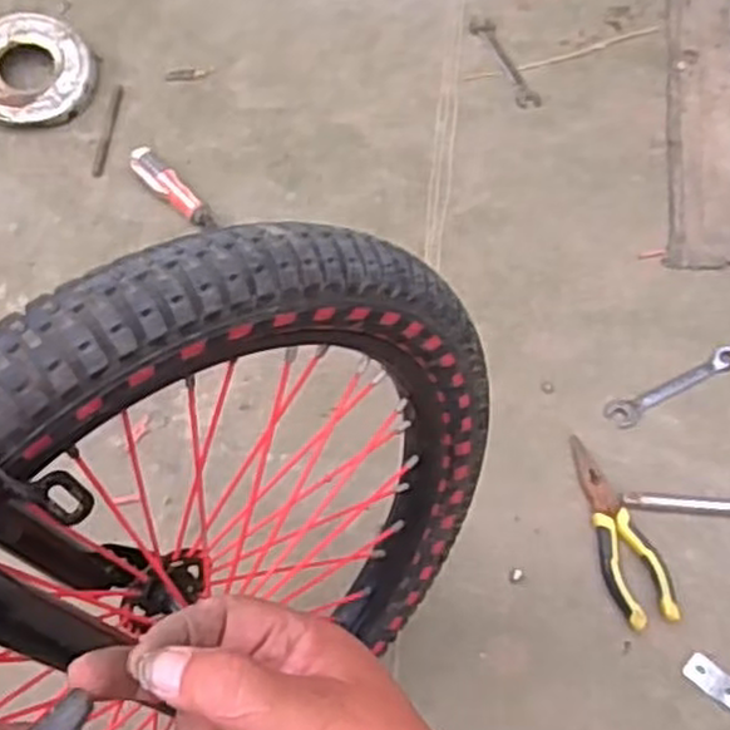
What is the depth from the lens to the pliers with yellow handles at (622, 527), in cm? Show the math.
Edges: (574, 435), (667, 621)
Real span parallel to the image plane ≈ 19.2 cm
Span in pixels = √((667 − 574)² + (621 − 435)²) = 208 px
Focal length ≈ 890 px
Distance from the camera = focal length × real span ÷ span in pixels = 890 × 19.2 ÷ 208 = 82.2 cm
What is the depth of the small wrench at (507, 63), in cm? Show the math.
Edges: (474, 16), (535, 108)
Real span parallel to the image plane ≈ 13.7 cm
Span in pixels = √((535 − 474)² + (108 − 16)²) = 110 px
Distance from the camera = focal length × real span ÷ span in pixels = 890 × 13.7 ÷ 110 = 110.8 cm
